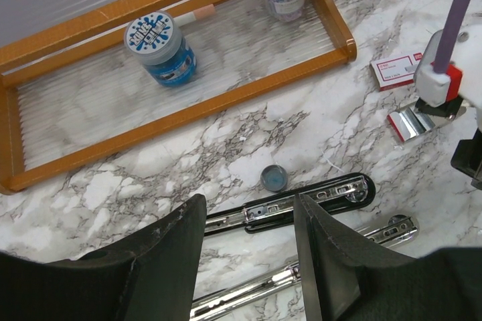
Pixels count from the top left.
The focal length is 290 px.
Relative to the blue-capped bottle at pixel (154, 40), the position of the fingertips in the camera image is lower.
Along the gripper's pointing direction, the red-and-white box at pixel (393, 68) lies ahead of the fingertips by 24 cm.
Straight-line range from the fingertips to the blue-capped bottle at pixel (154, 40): 27 cm.
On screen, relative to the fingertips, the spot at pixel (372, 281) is lower.
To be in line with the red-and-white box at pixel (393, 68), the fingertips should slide 17 cm to the right.
